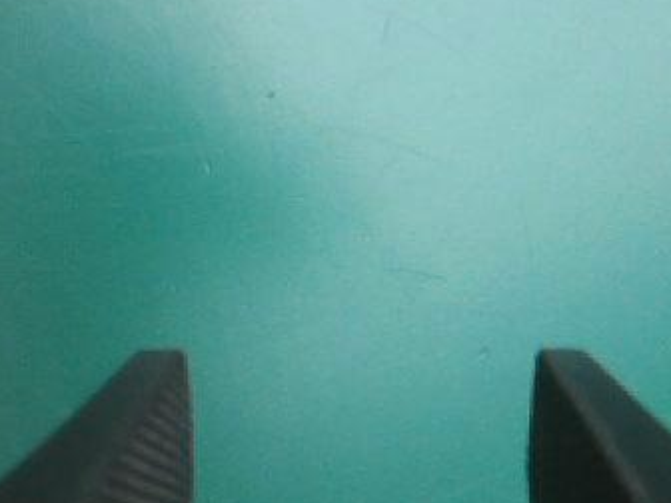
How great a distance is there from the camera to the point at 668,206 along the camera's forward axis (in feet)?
0.82

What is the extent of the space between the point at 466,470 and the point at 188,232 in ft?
0.31

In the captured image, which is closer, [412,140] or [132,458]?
[132,458]

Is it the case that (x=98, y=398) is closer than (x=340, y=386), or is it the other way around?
(x=98, y=398)

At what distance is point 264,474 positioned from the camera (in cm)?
25.0

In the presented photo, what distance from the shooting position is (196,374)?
0.793 ft

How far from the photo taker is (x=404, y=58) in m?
0.23

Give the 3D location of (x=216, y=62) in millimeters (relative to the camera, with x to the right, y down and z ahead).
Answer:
(-28, -44, 226)

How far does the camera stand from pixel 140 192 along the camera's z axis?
0.754 ft

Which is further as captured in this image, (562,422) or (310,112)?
(310,112)

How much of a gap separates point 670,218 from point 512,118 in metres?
0.05

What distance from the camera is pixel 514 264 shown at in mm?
248

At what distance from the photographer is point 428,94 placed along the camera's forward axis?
0.23m

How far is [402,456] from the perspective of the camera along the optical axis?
255 mm

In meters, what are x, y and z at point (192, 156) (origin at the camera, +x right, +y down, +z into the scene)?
(-0.033, -0.022, 0.230)

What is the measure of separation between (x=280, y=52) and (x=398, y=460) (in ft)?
0.35

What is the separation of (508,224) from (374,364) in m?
0.05

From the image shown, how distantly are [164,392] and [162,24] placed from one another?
136mm

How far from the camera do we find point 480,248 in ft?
0.81

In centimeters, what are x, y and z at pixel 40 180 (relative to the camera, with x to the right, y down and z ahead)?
(-6.7, -1.6, 22.6)

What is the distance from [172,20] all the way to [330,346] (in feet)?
0.29
